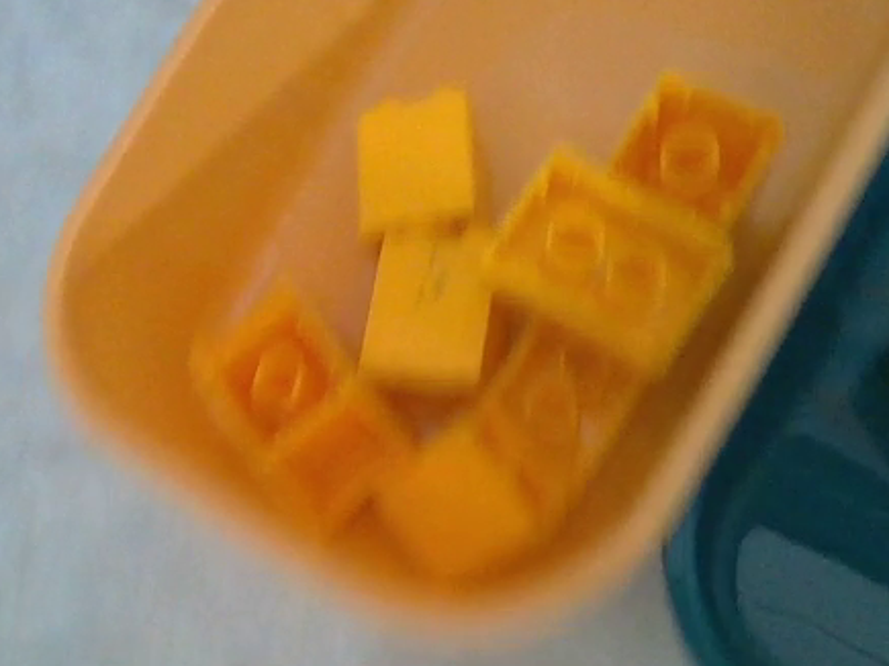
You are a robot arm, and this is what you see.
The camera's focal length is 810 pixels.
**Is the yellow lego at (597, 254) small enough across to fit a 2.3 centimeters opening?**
No.

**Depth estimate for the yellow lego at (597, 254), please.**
18.3 centimeters.

